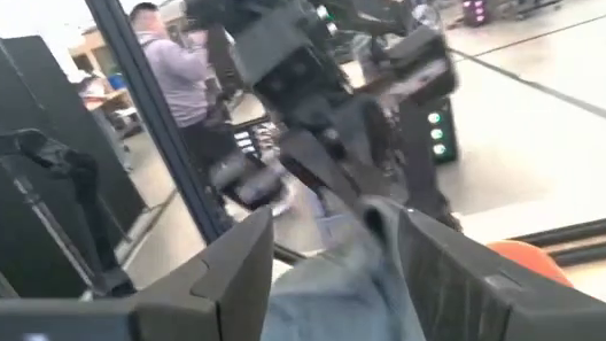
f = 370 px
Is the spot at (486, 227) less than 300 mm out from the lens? no
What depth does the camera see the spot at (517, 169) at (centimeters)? Approximately 245.9 cm.
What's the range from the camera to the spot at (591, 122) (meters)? That's 2.667 m.
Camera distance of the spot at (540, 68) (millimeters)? Roughly 3856 mm from the viewpoint.
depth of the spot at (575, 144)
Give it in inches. It's roughly 98.1 in from the lens.
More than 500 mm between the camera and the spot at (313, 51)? no
